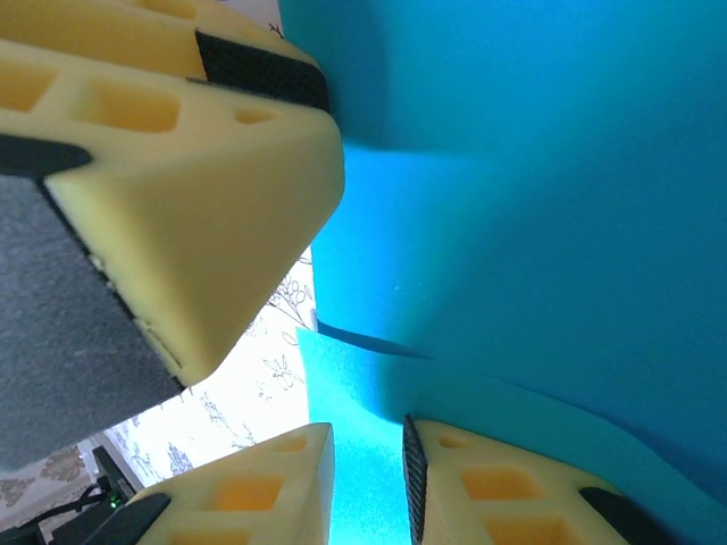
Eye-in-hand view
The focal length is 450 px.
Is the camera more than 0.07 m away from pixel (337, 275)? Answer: Yes.
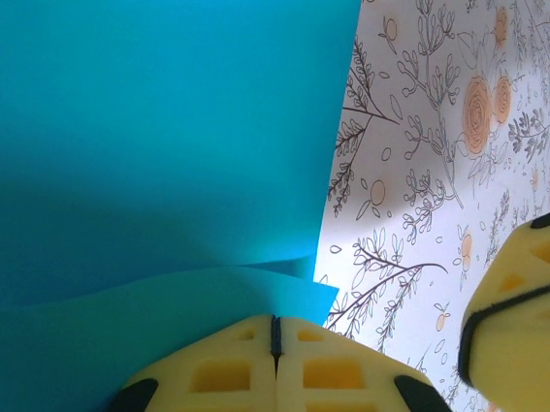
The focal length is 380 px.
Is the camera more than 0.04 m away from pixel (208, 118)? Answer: Yes.
